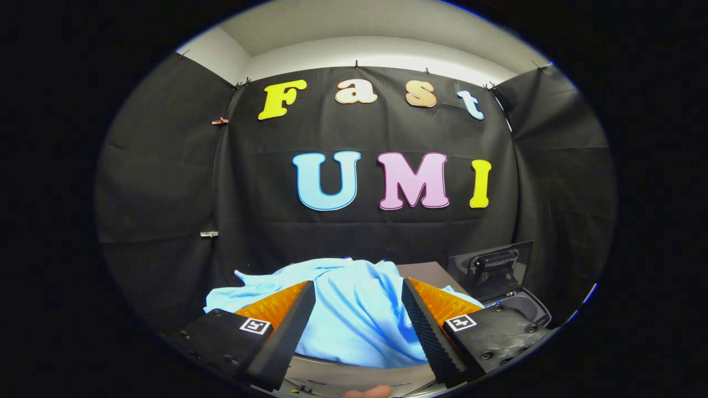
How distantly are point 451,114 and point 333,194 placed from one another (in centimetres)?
81.4

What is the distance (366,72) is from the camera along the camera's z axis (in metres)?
0.750

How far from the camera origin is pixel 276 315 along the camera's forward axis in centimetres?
7.5

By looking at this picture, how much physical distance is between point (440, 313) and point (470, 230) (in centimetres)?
93.7

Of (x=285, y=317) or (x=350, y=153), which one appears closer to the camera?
(x=285, y=317)

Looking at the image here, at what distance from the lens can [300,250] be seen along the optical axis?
2.626 feet

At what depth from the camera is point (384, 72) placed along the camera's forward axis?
750 mm

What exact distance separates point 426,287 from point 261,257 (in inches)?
36.28

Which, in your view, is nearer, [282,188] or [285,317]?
[285,317]

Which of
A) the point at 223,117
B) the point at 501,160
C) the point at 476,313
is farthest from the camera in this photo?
the point at 501,160

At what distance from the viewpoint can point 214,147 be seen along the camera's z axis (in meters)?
0.641

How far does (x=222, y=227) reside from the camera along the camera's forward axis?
68.3cm

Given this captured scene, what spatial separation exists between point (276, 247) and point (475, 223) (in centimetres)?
105.4

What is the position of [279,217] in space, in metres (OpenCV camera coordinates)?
(-0.383, 0.086, 0.789)

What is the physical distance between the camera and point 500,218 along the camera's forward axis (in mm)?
813

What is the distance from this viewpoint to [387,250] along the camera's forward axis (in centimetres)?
81.6

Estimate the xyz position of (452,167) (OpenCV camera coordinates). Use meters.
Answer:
(0.472, -0.197, 0.797)

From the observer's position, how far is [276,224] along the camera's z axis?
2.591 ft

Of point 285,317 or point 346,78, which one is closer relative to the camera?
point 285,317

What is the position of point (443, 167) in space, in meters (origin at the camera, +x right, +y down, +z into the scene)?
(0.419, -0.197, 0.797)

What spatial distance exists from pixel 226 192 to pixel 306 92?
2.402 feet

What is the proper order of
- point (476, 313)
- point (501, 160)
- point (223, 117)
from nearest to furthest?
point (476, 313), point (223, 117), point (501, 160)

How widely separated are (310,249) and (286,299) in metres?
0.747
